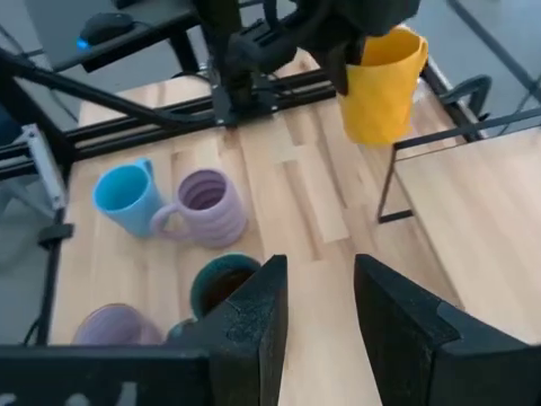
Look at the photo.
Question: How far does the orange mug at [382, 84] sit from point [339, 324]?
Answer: They're about 31.7 centimeters apart.

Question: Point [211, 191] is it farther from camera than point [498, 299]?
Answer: Yes

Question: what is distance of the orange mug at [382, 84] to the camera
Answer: 33.7 centimeters or so.

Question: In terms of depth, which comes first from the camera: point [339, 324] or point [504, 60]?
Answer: That's point [339, 324].

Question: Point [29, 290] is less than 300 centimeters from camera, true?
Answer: Yes

